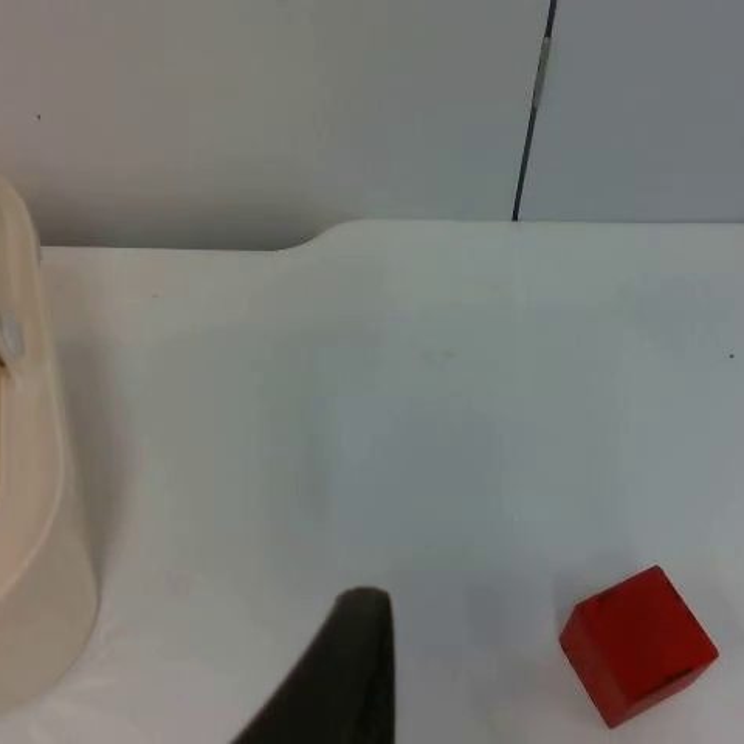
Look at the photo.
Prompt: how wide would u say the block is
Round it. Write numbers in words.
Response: seven centimetres

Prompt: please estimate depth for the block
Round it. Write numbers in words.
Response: forty-four centimetres

